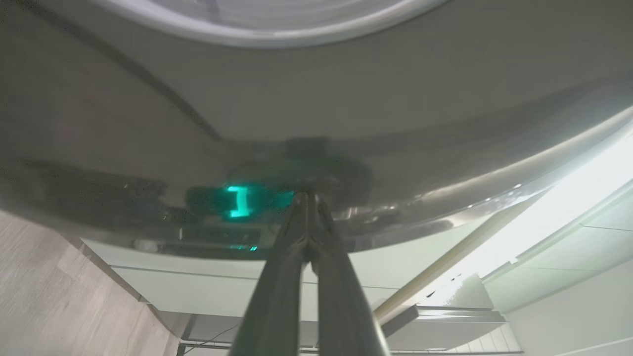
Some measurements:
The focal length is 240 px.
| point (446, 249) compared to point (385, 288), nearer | point (446, 249) |
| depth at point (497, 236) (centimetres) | 40.5 |
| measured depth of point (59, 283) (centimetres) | 59.6 |
